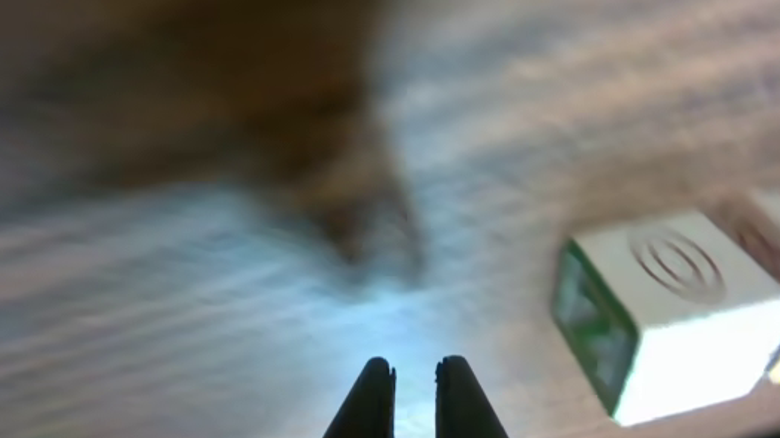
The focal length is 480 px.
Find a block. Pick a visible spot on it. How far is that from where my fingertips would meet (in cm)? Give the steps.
Where the fingertips would meet: pixel (403, 382), depth ≈ 9.5 cm
Block: pixel (676, 315), depth ≈ 8.5 cm
Ahead = object depth - fingertip depth = 8.5 - 9.5 = -1.0 cm
Right of the fingertips ≈ 4.8 cm
Down from the fingertips ≈ -1.5 cm
Distance = √(ahead² + right² + down²) = √((-1.0)² + 4.8² + (-1.5)²) = 5.1 cm
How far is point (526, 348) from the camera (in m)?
0.130
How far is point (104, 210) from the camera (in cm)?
8.0
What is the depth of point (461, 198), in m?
0.094
